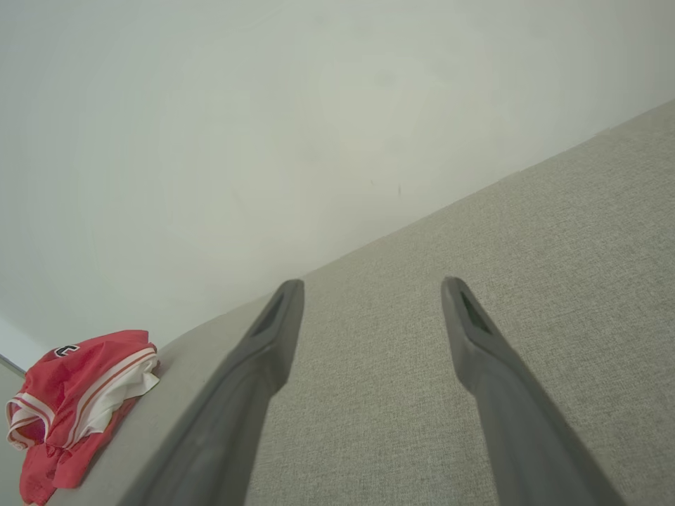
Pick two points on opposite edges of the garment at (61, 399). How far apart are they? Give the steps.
Physical span ~ 13.5 cm
Endpoints: (26, 373), (111, 437)
Span in pixels = sqrt((111 - 26)**2 + (437 - 373)**2) = 106 px
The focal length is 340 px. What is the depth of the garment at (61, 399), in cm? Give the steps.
Distance from the camera = focal length * physical span / span in pixels = 340 * 13.5 / 106 = 43.3 cm
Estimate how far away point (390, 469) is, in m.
0.205
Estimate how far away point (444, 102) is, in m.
0.535
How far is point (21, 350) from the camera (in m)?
0.986
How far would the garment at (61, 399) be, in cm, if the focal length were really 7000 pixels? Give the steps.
Distance from the camera = focal length * physical span / span in pixels = 7000 * 13.5 / 106 = 891.5 cm
